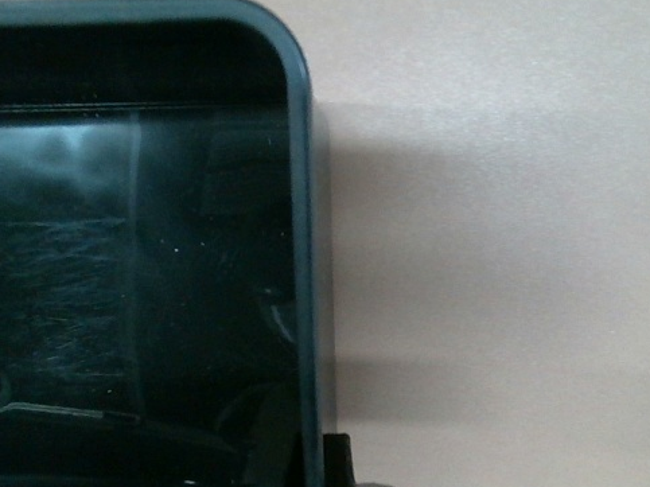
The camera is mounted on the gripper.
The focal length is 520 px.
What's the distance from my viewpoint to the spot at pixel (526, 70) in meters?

Relative to the camera, the spot at pixel (526, 70) sits at a depth of 0.186 m.

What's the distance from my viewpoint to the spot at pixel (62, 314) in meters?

Relative to the camera, the spot at pixel (62, 314) sits at a depth of 0.221 m.

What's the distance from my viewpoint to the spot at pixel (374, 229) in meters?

Relative to the camera, the spot at pixel (374, 229) sits at a depth of 0.203 m.

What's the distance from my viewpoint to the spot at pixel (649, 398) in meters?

Relative to the camera, the spot at pixel (649, 398) sits at a depth of 0.202 m.

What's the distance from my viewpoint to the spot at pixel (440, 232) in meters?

Relative to the camera, the spot at pixel (440, 232) sits at a depth of 0.200 m.

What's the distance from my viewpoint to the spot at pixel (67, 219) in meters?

Relative to the camera, the spot at pixel (67, 219) sits at a depth of 0.214 m.

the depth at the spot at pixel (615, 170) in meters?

The spot at pixel (615, 170) has a depth from the camera of 0.189 m.

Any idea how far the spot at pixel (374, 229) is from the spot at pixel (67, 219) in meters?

The Euclidean distance from the spot at pixel (374, 229) to the spot at pixel (67, 219) measures 0.122 m.

